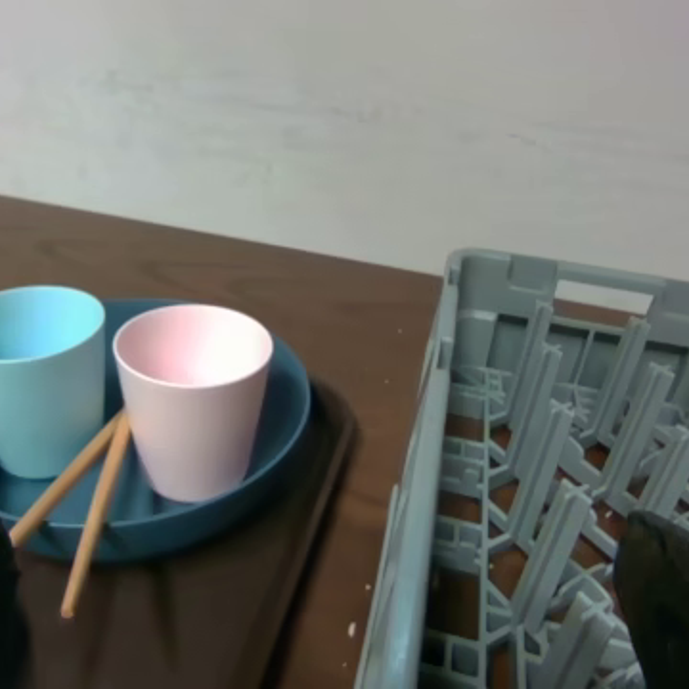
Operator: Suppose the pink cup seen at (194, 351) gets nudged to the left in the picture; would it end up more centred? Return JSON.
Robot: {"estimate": "no"}
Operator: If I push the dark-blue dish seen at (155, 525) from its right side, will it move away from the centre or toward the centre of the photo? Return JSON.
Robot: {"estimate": "away from the centre"}
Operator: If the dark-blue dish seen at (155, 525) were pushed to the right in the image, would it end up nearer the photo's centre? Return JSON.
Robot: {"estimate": "yes"}
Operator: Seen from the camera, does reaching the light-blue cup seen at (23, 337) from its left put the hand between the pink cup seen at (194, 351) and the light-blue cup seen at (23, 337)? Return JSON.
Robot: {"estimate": "no"}
